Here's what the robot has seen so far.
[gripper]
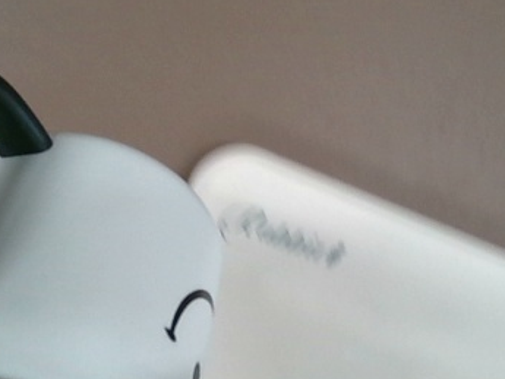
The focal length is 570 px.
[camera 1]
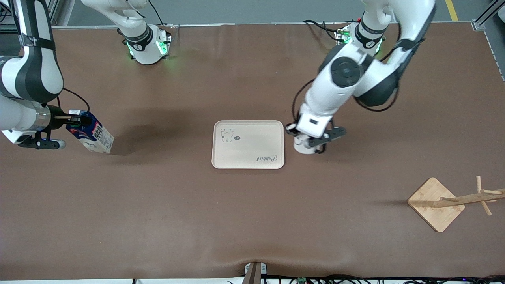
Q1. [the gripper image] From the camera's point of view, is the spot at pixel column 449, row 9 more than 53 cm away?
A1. No

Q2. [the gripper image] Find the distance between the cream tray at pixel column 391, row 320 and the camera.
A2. About 40.5 cm

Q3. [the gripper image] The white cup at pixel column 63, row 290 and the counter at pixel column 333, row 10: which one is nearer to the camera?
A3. The white cup

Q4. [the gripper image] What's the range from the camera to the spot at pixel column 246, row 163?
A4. About 36.7 cm

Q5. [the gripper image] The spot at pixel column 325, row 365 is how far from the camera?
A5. About 40.1 cm

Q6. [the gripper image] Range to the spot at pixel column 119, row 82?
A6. About 35.0 cm

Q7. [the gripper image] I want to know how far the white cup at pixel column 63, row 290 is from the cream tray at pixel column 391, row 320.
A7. About 32.7 cm

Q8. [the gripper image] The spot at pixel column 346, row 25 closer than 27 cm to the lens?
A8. No

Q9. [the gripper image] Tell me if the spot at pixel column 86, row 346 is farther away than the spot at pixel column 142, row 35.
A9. No

